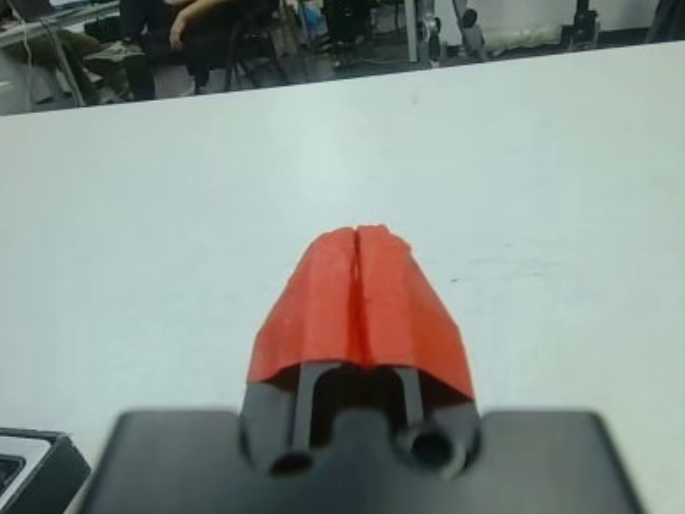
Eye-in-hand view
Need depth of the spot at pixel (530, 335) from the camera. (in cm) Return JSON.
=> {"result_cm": 21.2}
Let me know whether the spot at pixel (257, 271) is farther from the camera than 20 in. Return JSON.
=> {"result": false}
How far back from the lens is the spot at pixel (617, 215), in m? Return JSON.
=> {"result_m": 0.284}
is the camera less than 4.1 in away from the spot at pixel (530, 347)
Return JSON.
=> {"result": false}
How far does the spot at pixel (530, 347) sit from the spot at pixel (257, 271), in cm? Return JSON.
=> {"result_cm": 15.5}
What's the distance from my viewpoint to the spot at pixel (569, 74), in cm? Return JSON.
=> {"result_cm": 53.5}
